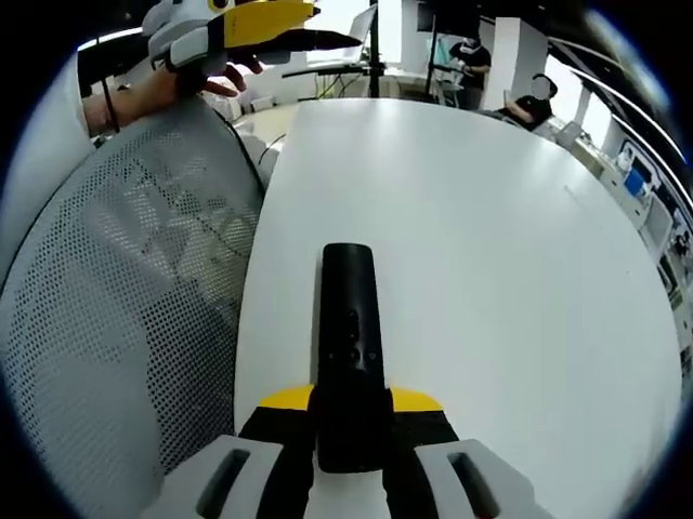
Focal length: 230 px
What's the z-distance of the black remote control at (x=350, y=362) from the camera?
around 11.6 centimeters
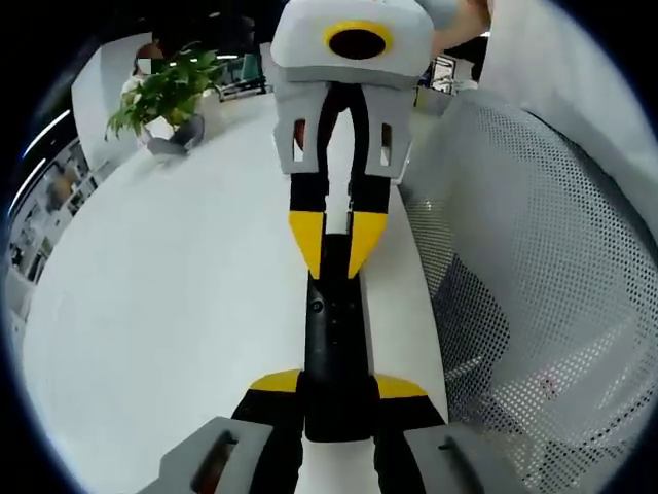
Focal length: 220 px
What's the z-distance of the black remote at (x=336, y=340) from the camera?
around 13.5 centimeters
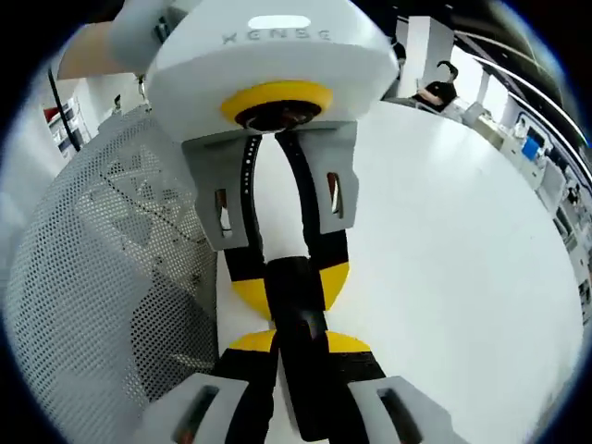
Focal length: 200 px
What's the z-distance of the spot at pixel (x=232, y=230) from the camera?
around 10.4 centimeters
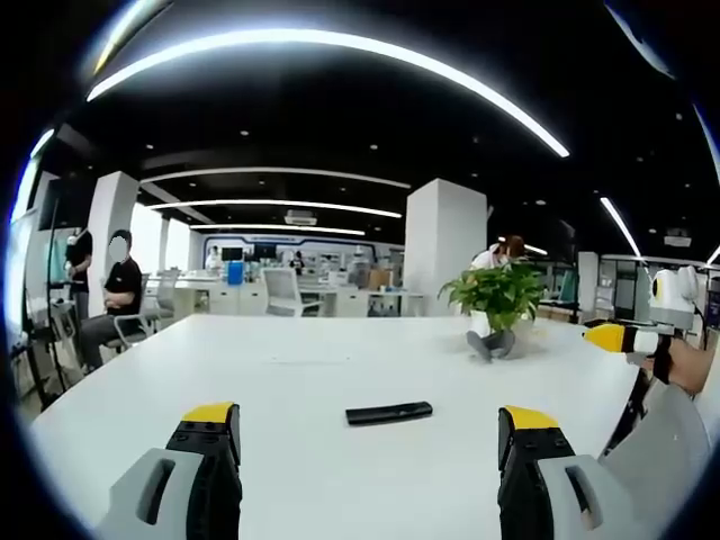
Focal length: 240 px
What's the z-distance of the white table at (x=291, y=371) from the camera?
around 51.7 centimeters
